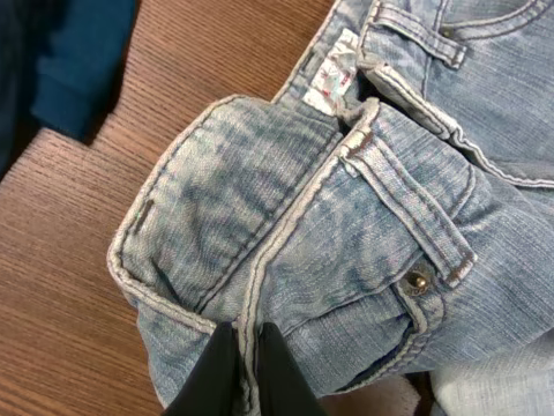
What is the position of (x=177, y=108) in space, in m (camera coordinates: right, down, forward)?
(-0.050, -0.050, 0.185)

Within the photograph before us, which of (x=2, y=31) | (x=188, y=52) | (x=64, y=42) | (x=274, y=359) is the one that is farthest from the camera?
(x=188, y=52)

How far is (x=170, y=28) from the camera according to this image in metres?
0.185

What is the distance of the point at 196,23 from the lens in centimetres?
18.8

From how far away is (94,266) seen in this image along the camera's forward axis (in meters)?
0.175

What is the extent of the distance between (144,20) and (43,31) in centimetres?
4.8

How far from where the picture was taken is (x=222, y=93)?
0.190 meters

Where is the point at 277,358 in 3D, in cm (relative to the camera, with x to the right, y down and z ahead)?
(0.0, 2.9, 7.3)

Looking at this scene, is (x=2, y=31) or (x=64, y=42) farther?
(x=64, y=42)

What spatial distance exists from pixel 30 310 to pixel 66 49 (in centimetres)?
12.3

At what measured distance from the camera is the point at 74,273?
173 millimetres

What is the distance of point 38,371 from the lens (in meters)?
0.169

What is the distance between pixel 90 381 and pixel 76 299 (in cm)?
4.0

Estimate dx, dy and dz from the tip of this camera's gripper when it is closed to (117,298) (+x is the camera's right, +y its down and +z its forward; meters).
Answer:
(-0.070, 0.010, 0.082)

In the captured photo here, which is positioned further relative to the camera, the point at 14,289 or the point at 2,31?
the point at 14,289

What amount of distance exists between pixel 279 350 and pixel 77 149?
5.88 inches

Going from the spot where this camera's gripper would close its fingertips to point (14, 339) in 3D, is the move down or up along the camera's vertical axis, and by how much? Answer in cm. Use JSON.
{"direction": "down", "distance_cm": 2.8}

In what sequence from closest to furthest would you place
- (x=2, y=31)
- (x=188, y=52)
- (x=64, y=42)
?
(x=2, y=31)
(x=64, y=42)
(x=188, y=52)

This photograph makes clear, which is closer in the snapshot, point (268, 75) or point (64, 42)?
point (64, 42)

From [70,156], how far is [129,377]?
0.111 meters

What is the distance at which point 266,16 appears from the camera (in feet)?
0.642

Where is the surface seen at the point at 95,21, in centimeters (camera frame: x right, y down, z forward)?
(-8.6, -8.9, 17.1)

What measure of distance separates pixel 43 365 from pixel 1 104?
12.1 centimetres

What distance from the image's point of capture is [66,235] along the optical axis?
0.173m

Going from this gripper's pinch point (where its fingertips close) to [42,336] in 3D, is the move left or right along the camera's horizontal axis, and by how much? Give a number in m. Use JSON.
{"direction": "left", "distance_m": 0.104}

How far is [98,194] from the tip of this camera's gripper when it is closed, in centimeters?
12.1

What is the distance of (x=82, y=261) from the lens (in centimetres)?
17.4
